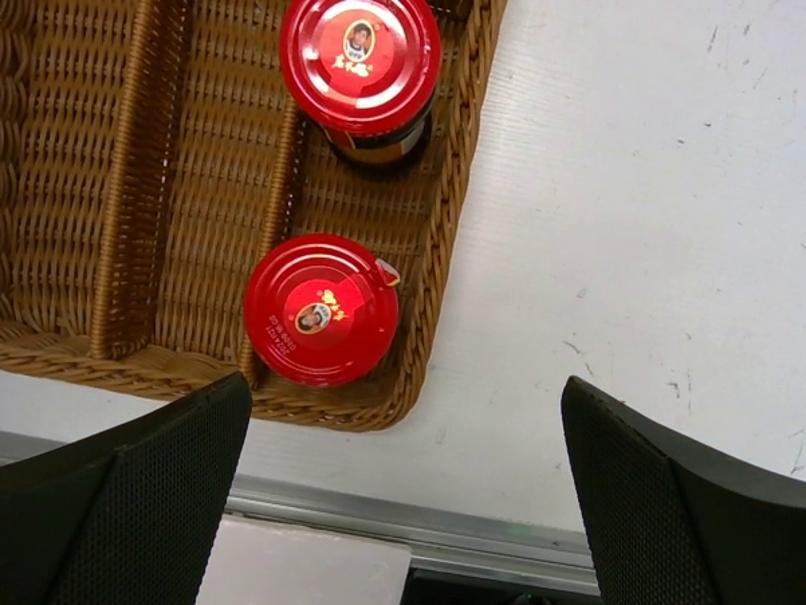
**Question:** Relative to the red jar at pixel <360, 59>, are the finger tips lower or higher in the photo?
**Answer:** lower

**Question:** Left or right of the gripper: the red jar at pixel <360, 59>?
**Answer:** left

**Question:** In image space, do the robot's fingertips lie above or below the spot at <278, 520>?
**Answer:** above

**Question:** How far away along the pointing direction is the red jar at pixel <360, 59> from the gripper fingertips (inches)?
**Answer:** 5.4

